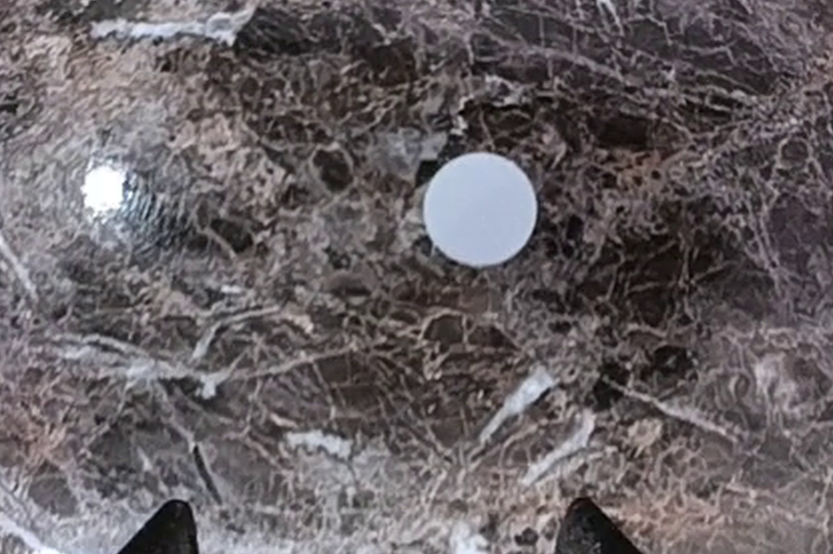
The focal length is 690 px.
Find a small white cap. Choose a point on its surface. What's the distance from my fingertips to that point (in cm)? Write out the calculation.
Where the fingertips would meet: pixel (377, 535), depth ≈ 9.4 cm
Small white cap: pixel (480, 209), depth ≈ 14.0 cm
Forward = object depth - fingertip depth = 14.0 - 9.4 = 4.6 cm
Right of the fingertips ≈ 2.1 cm
Down from the fingertips ≈ -4.7 cm
Distance = √(forward² + right² + down²) = √(4.6² + 2.1² + (-4.7)²) = 6.9 cm
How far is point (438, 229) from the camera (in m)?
0.141
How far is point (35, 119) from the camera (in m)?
0.173
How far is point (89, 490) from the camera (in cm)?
16.5
